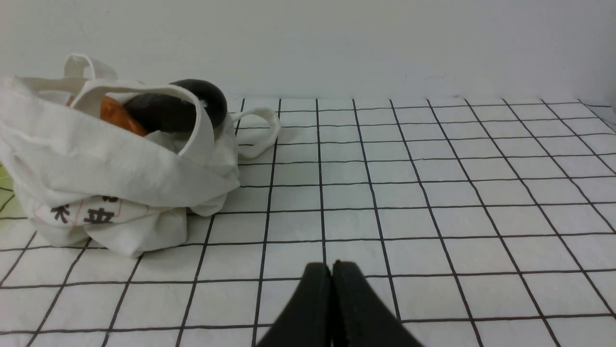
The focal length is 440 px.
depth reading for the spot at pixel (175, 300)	32 cm
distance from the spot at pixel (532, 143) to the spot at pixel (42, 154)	50 cm
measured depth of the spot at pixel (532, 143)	52 cm
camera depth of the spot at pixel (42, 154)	28 cm
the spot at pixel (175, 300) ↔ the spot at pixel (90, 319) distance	6 cm
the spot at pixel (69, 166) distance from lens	29 cm
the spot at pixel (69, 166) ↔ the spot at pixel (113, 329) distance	11 cm
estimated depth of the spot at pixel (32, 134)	29 cm
